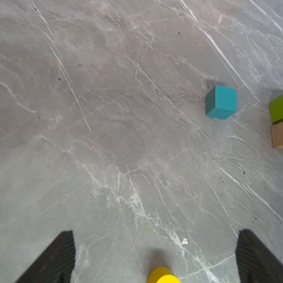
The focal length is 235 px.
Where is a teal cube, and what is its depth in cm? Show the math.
Pixel: (221, 102)
Edge pixels: (221, 119), (222, 86)
Apparent size = √((222 − 221)² + (119 − 86)²) = 33 px
Actual size ≈ 4.0 cm
Depth = focal length × actual size / apparent size = 235 × 4.0 / 33 = 28.5 cm
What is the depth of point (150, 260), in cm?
24.9
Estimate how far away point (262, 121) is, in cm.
33.3
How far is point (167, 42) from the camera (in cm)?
34.2
